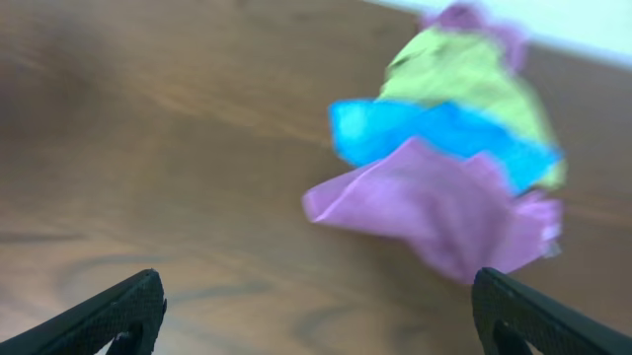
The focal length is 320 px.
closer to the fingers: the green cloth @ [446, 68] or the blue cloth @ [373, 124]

the blue cloth

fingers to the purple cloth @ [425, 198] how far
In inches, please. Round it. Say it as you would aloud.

eleven inches

